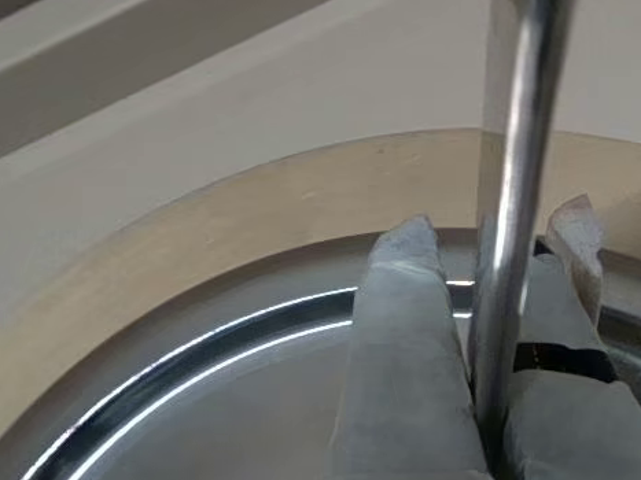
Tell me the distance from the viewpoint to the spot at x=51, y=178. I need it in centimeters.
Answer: 24.1 cm.
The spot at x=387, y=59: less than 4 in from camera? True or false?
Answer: False.
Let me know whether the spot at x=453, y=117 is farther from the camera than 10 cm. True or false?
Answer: True.
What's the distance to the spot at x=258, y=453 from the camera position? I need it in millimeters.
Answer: 189 mm.
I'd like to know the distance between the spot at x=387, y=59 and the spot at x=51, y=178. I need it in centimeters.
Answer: 9.4 cm.
